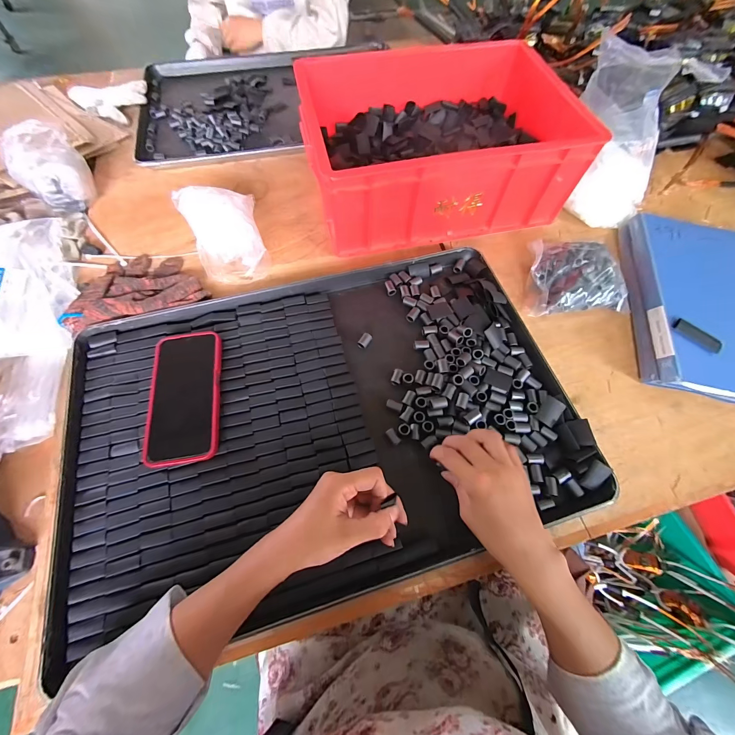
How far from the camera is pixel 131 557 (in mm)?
326

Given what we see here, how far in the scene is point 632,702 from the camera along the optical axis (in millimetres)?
262

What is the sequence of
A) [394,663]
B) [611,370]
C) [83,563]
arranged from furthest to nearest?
[611,370], [394,663], [83,563]

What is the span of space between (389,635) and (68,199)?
822 millimetres

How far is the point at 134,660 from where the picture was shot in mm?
241

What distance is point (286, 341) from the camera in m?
0.436

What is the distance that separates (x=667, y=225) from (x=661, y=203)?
141 mm

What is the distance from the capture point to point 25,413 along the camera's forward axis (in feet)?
1.298

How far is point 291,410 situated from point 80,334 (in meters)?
0.307

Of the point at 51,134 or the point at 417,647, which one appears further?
the point at 51,134

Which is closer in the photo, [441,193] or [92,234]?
[441,193]

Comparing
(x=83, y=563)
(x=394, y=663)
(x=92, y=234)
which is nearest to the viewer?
(x=83, y=563)

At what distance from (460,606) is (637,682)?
9.46 inches

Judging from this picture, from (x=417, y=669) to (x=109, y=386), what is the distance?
498 millimetres

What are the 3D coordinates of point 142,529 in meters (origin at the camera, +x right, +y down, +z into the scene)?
(-0.239, 0.172, 0.336)

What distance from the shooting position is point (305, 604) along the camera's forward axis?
307 mm

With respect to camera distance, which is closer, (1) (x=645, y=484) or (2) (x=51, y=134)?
(1) (x=645, y=484)

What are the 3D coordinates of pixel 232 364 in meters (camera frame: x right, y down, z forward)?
(-0.177, -0.004, 0.418)

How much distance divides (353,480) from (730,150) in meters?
0.986

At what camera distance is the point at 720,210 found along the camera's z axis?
0.588 meters

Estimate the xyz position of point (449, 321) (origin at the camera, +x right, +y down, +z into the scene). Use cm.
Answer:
(11.8, -6.7, 45.5)

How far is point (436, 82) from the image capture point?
58.9cm

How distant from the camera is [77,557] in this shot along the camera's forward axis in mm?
325
